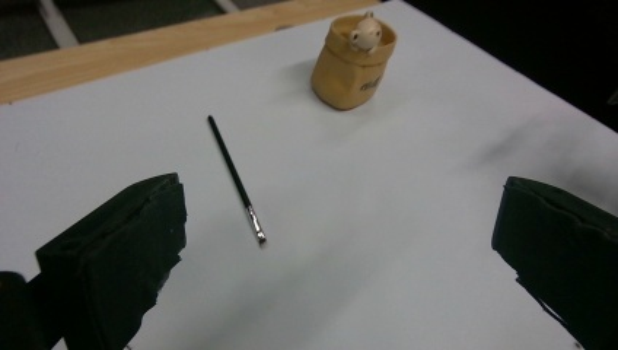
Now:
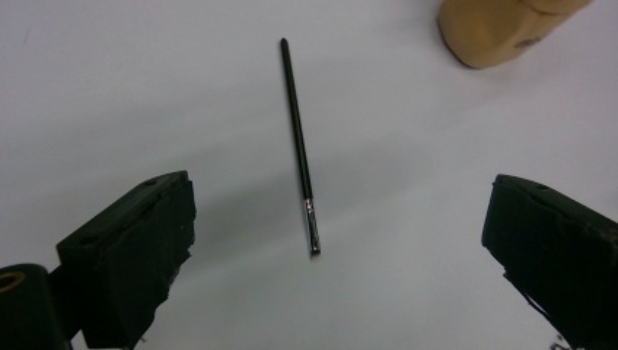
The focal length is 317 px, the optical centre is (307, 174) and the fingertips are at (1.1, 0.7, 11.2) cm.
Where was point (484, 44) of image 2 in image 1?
[341, 92]
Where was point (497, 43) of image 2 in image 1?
[348, 89]
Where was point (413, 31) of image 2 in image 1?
[297, 96]
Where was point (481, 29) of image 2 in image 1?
[336, 84]
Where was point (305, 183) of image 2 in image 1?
[244, 196]
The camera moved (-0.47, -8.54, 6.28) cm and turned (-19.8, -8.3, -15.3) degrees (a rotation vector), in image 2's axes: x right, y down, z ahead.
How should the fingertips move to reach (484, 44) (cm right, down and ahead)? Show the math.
Match in image 1: (341, 92)
Lens distortion: small
With the camera's turn undone = (341, 92) rotated by (19.8, 8.3, 15.3) degrees = (440, -24)
Shift in y = -24 − 44 = -68 px
Pixels from centre = -24 − 174 = -198 px
Depth = (focal length × move down − pixels from centre × move ahead) / shift = (317 × (-8.54) − (-198) × 6.28) / (-68) = (-2707.18 − (-1243.44)) / (-68) = -1463.74 / (-68) = 21.5 cm
Right of the camera ≈ 12.1 cm
Down from the camera ≈ -9.0 cm
From the fingertips = (right, down, depth) − fingertips = (12.1, -9.0, 21.5) − (1.1, 0.7, 11.2) = (11.0, -9.7, 10.3) cm
Between the fingers? no
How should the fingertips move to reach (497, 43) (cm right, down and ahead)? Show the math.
Match in image 1: (348, 89)
Lens distortion: small
With the camera's turn undone = (348, 89) rotated by (19.8, 8.3, 15.3) degrees = (450, -26)
Shift in y = -26 − 43 = -69 px
Pixels from centre = -26 − 174 = -200 px
Depth = (focal length × move down − pixels from centre × move ahead) / shift = (317 × (-8.54) − (-200) × 6.28) / (-69) = (-2707.18 − (-1256)) / (-69) = -1451.18 / (-69) = 21.0 cm
Right of the camera ≈ 12.8 cm
Down from the camera ≈ -8.8 cm
From the fingertips = (right, down, depth) − fingertips = (12.8, -8.8, 21.0) − (1.1, 0.7, 11.2) = (11.7, -9.5, 9.8) cm
Between the fingers? no
